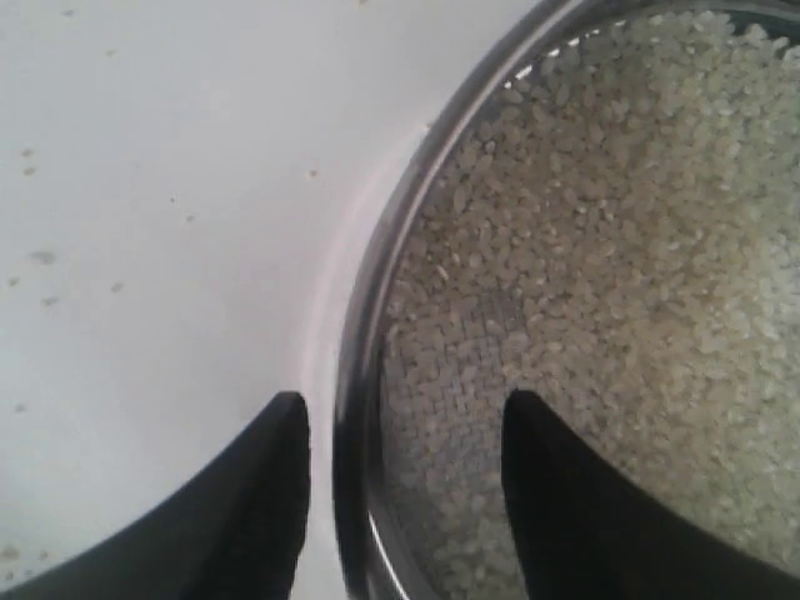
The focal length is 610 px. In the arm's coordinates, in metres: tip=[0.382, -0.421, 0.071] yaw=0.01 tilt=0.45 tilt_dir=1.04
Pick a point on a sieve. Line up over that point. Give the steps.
Sieve: at (381, 569)
Where the gripper would land: (379, 409)
Gap right in the picture ≈ 0.001 m
Gap up in the picture ≈ -0.036 m
Picture right, in the arm's axes = (cos(yaw), sin(yaw)) = (cos(0.01), sin(0.01)) = (1.000, 0.010)
Picture up, in the arm's axes = (-sin(yaw), cos(yaw)) = (-0.010, 1.000)
Move = gap right × picture right + gap up × picture up = 0.001 × (1.000, 0.010) + (-0.036) × (-0.010, 1.000) = (0.001, -0.036) m
Goal = tip + move = (0.382, -0.421) + (0.001, -0.036) = (0.383, -0.457) m
Distance to move = √(0.001² + (-0.036)²) = 0.036 m
Lined up before moving (within 0.02 m)? 0.036 ≥ 0.02, so no
